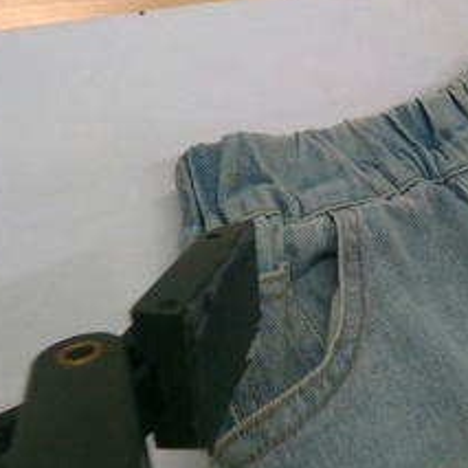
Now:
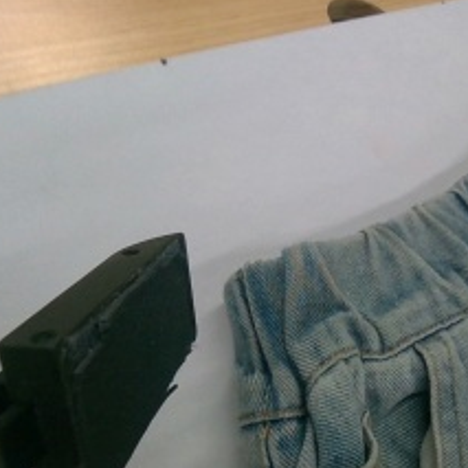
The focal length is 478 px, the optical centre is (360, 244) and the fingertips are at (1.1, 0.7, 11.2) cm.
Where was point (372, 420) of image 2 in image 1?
[291, 270]
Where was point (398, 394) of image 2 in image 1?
[312, 247]
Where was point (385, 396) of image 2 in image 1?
[301, 248]
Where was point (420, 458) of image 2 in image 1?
[331, 304]
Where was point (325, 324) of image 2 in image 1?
[252, 189]
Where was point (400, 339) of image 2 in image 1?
[317, 207]
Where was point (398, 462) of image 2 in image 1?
[313, 306]
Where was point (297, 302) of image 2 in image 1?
[230, 171]
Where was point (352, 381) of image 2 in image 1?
[270, 230]
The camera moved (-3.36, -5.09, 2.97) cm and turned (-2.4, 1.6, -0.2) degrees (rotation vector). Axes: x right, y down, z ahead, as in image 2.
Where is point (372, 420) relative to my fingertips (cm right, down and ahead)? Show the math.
Same point in image 1: (291, 270)
Lens distortion: small
Without the rotation = (291, 270) rotated by (2.4, -1.6, 0.2) degrees = (277, 250)
Shift in y = 250 - 420 = -170 px
Pixels from centre = 250 - 244 = 6 px
Depth = (focal length · move down - pixels from centre · move ahead) / shift = (478 · (-5.09) - 6 · 2.97) / (-170) = (-2433.02 - 17.82) / (-170) = -2450.84 / (-170) = 14.4 cm
Right of the camera = (x - centre x) · depth / focal length = (372 - 360) · 14.4 / 478 = 0.4 cm
Down from the camera = (y - centre y) · depth / focal length = (420 - 244) · 14.4 / 478 = 5.3 cm
Offset = (right, down, depth) - fingertips = (0.4, 5.3, 14.4) - (1.1, 0.7, 11.2) = (-0.7, 4.6, 3.2) cm
Between the fingers? no
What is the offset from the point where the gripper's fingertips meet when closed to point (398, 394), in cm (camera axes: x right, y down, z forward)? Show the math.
Same point in image 1: (312, 247)
Lens distortion: small
Without the rotation = (312, 247) rotated by (2.4, -1.6, 0.2) degrees = (298, 227)
Shift in y = 227 - 394 = -167 px
Pixels from centre = 227 - 244 = -17 px
Depth = (focal length · move down - pixels from centre · move ahead) / shift = (478 · (-5.09) - (-17) · 2.97) / (-167) = (-2433.02 - (-50.49)) / (-167) = -2382.53 / (-167) = 14.3 cm
Right of the camera = (x - centre x) · depth / focal length = (398 - 360) · 14.3 / 478 = 1.1 cm
Down from the camera = (y - centre y) · depth / focal length = (394 - 244) · 14.3 / 478 = 4.5 cm
Offset = (right, down, depth) - fingertips = (1.1, 4.5, 14.3) - (1.1, 0.7, 11.2) = (0.0, 3.8, 3.1) cm
Between the fingers? no
